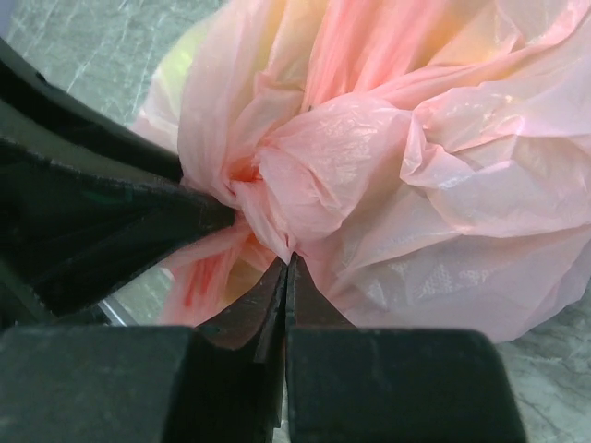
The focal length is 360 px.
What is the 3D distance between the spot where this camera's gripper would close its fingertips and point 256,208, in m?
0.027

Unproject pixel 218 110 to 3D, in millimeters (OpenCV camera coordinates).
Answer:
(-35, -46, 152)

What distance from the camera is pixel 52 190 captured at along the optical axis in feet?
0.373

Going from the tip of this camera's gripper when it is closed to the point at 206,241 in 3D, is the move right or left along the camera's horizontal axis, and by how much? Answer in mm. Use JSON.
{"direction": "left", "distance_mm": 41}

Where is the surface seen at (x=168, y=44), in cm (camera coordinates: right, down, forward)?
(-12.4, -16.2, 33.2)

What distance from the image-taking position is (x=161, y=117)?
0.699ft

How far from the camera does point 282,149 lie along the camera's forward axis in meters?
0.149

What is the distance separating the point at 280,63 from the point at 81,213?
101 millimetres

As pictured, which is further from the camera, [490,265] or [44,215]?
[490,265]

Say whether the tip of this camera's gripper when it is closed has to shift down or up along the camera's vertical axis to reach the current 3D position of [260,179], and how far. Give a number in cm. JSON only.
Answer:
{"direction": "up", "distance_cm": 3.5}

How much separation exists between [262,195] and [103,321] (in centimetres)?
30.2

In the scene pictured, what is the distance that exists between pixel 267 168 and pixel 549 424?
20.2 centimetres

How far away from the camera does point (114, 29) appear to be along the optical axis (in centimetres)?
36.9

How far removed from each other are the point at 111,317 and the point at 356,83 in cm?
33.3

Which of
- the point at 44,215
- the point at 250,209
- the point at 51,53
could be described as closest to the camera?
the point at 44,215

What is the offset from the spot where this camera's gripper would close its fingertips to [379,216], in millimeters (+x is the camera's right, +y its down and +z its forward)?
(38, -20, 5)

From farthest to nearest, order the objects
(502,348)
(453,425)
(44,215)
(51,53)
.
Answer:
(51,53) > (502,348) > (44,215) > (453,425)

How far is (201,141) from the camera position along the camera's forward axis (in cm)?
15.2

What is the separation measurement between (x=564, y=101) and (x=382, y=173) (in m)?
0.081

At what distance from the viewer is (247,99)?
0.515 ft

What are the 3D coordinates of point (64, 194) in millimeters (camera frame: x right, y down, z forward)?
(-77, -8, 116)

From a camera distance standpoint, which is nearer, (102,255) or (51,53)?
(102,255)

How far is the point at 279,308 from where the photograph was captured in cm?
9.4

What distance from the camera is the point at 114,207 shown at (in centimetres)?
13.0

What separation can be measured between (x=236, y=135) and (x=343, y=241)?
64mm

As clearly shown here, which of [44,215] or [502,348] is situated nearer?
[44,215]

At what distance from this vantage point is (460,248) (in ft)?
0.494
